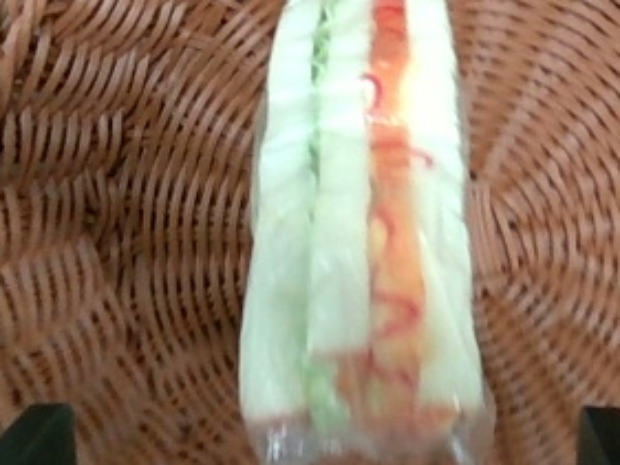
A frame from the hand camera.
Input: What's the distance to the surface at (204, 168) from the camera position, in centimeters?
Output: 28.4 centimeters
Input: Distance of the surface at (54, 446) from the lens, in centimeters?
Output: 15.0 centimeters
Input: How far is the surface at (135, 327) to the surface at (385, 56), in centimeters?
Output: 13.2 centimeters
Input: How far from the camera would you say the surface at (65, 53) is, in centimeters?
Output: 25.0 centimeters
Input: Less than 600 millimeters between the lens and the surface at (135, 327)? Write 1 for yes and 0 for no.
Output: 1
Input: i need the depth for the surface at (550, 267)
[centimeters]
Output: 27.8 centimeters
